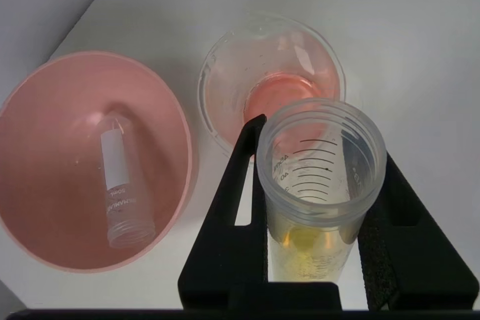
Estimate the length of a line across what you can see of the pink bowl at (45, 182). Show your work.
Real size ≈ 14.6 cm
Edge pixels: (19, 85), (159, 239)
Apparent size = √((159 - 19)² + (239 - 85)²) = 208 px
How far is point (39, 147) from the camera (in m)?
0.247
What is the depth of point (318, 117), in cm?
10.5
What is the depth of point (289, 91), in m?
0.272
